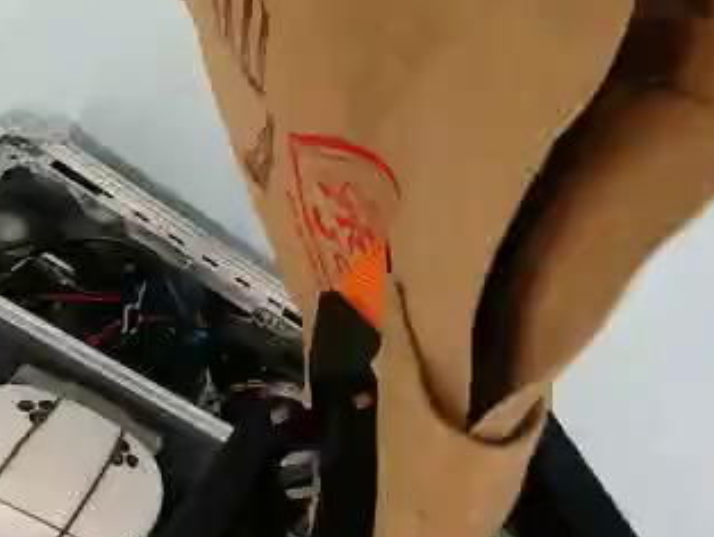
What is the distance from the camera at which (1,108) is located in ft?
2.324

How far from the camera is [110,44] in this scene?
656mm

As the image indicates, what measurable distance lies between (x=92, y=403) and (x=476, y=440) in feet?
1.526

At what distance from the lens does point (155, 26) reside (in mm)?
640

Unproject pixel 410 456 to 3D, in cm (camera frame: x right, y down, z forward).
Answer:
(1.0, 3.2, 10.1)

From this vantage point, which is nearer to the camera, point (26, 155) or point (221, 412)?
point (26, 155)

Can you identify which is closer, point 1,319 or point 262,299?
point 1,319

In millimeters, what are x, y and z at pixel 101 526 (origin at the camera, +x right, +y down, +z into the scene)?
(-171, 171, 408)

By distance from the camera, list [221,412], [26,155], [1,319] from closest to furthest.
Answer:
1. [1,319]
2. [26,155]
3. [221,412]

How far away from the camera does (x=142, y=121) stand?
70.5 centimetres

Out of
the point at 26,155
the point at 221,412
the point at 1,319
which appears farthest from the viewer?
the point at 221,412

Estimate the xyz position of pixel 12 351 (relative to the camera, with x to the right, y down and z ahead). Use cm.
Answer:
(-28.1, 6.5, 47.9)

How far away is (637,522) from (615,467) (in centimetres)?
16.3

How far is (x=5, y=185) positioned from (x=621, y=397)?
0.928m

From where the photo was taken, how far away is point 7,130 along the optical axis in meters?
0.620

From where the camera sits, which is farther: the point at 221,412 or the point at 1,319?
the point at 221,412

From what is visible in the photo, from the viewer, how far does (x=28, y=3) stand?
2.089 feet

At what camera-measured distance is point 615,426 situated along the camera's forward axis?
93.3 cm

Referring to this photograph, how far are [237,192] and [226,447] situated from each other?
2.142 ft

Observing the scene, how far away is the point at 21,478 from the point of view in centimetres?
38.8

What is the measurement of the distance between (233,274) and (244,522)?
2.052 ft

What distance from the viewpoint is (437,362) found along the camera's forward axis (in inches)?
3.72

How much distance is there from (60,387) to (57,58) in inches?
16.71
